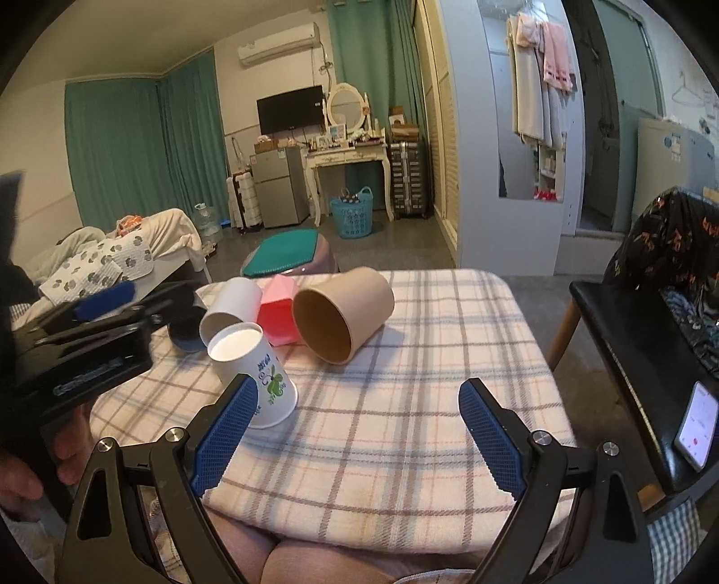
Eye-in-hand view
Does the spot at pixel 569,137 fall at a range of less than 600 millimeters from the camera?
nope

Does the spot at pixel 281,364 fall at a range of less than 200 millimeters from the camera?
nope

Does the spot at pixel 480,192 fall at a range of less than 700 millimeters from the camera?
nope

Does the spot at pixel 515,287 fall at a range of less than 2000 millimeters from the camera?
yep

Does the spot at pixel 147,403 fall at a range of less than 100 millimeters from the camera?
nope

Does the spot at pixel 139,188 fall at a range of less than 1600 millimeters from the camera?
nope

